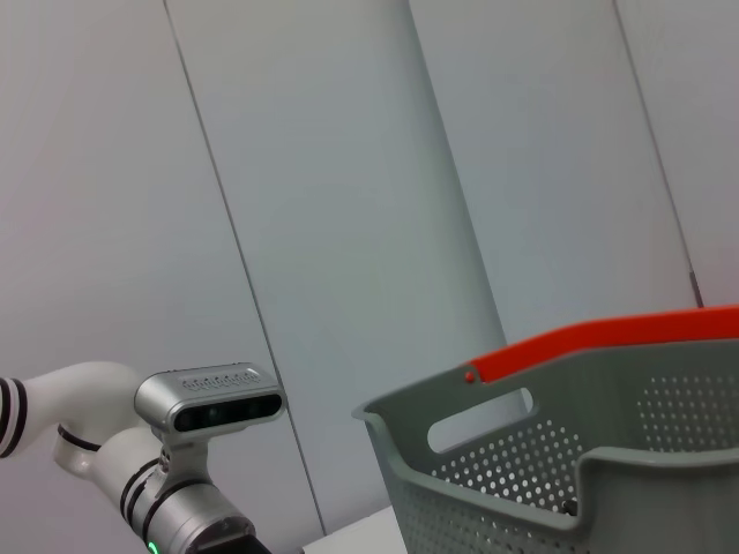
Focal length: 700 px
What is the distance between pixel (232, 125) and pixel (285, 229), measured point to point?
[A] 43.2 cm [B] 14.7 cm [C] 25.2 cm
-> [B] 14.7 cm
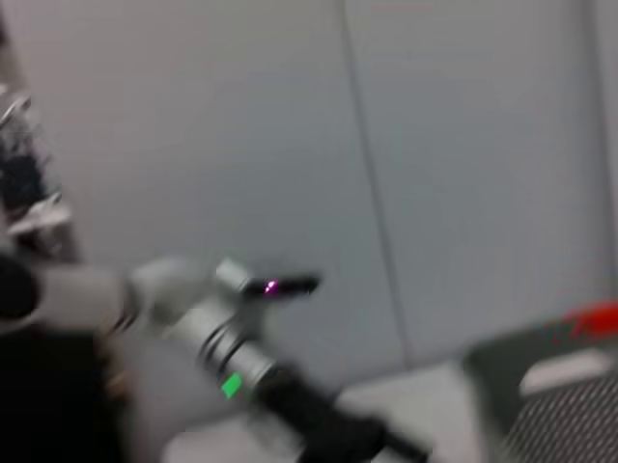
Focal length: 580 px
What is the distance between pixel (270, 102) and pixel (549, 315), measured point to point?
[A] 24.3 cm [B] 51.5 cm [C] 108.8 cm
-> [B] 51.5 cm
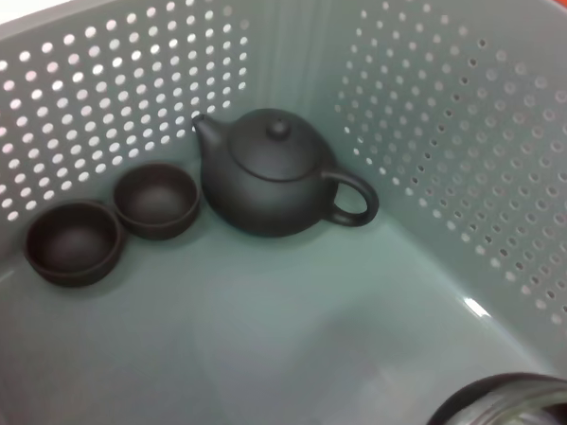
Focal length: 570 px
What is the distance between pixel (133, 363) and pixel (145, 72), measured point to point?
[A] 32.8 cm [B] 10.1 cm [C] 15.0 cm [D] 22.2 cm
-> [C] 15.0 cm
